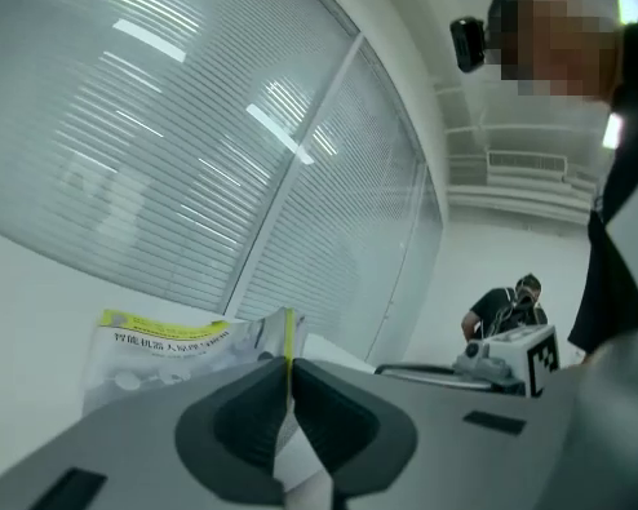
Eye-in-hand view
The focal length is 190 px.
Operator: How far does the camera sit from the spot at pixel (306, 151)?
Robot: The depth is 0.592m.
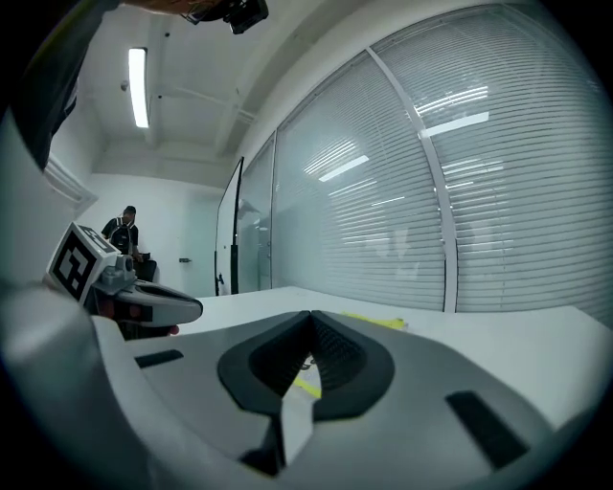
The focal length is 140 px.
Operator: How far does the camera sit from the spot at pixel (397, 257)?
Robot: The depth is 0.457m.
